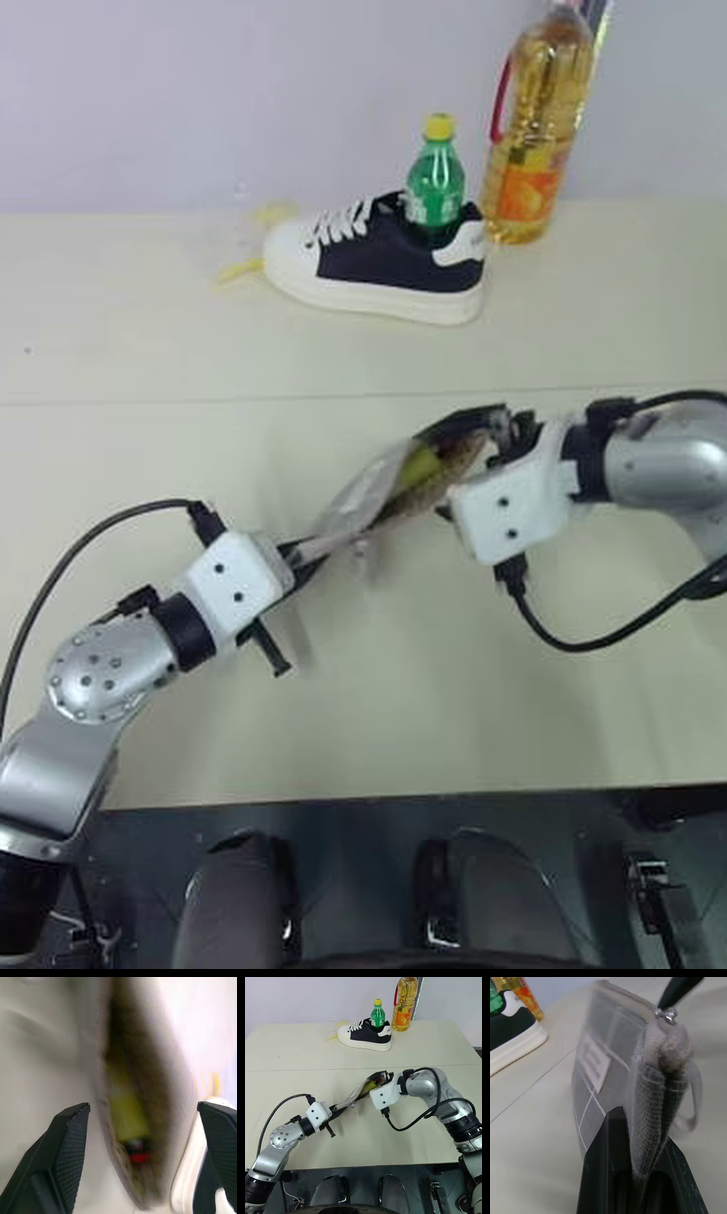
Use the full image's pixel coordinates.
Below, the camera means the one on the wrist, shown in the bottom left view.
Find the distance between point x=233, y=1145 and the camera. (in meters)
0.069 m
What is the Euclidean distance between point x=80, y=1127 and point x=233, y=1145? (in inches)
2.4 in
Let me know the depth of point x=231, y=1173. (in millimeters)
71 mm
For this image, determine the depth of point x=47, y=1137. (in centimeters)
6.9 cm
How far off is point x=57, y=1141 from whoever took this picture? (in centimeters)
6.6 cm
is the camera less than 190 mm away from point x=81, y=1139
yes
